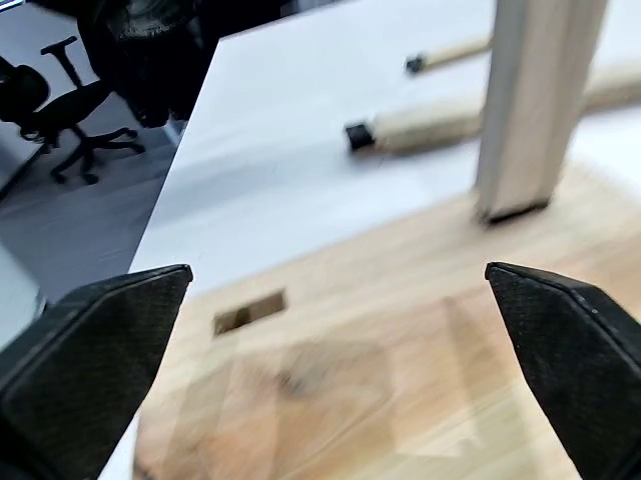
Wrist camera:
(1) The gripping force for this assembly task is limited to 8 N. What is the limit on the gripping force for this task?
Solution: The gripping force is limited to 8 N.
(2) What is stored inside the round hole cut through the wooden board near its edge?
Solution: The hole cut through the board is rectangular rather than round, and nothing is visibly stored in it.
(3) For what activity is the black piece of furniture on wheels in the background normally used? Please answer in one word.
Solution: Sitting
(4) what is the distance from camera to the point at column 214, row 404 minus the distance to the point at column 482, row 461
Tell me briefly.
Solution: 0.02 m more distance.
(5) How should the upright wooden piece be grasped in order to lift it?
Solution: Grip its opposite sides firmly, then lift straight up.
(6) How far is the point at column 163, row 348 from where the picture was taken? Tell me briefly.
Solution: Approximately 0.08 m.
(7) In this image, is the board at pixel column 352, row 379 over 0.3 m away from the camera?
Solution: No
